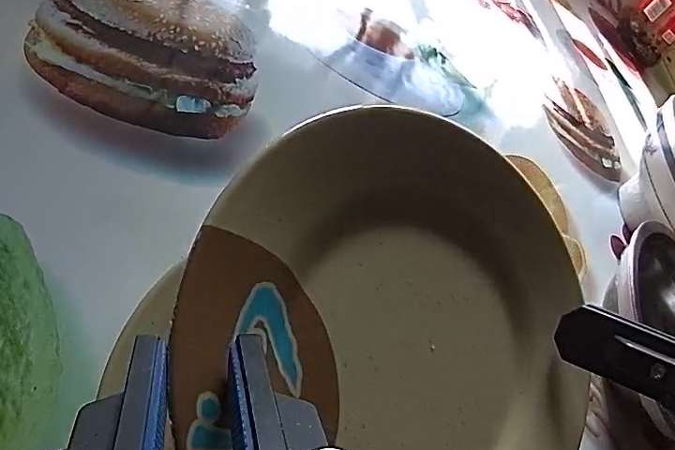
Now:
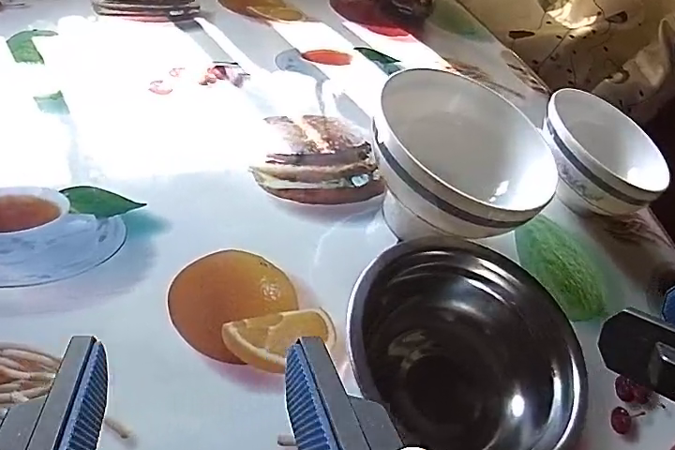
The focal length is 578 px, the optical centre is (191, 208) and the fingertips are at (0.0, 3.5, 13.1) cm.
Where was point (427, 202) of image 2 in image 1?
out of view
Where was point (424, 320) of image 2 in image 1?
[651, 298]
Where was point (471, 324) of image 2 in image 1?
[671, 319]
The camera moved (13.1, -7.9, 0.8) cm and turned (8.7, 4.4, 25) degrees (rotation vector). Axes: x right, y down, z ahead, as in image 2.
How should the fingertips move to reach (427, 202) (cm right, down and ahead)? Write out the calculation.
In image 1: out of view, so can't triangulate
Depth ≈ 26.4 cm
Right of the camera ≈ 11.4 cm
Down from the camera ≈ -0.3 cm
From the fingertips = (right, down, depth) - fingertips = (11.4, -0.3, 26.4) - (0.0, 3.5, 13.1) = (11.4, -3.8, 13.3) cm
Is that point where the fingertips would close? no
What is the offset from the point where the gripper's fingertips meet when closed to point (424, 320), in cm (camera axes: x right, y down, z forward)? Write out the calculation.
In image 1: (651, 298)
Lens distortion: too large to triangulate
Depth ≈ 26.6 cm
Right of the camera ≈ 11.5 cm
Down from the camera ≈ 5.5 cm
From the fingertips = (right, down, depth) - fingertips = (11.5, 5.5, 26.6) - (0.0, 3.5, 13.1) = (11.5, 2.0, 13.5) cm
Is that point where the fingertips would close? no
